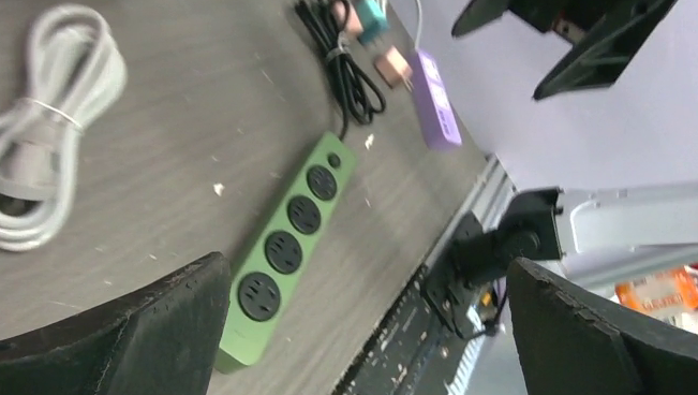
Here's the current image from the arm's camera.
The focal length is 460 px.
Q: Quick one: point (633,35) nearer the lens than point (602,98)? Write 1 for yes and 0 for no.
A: 1
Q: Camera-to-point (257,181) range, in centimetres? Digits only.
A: 41.7
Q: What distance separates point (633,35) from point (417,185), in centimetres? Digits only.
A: 33.4
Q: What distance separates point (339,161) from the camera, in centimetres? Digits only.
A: 45.9
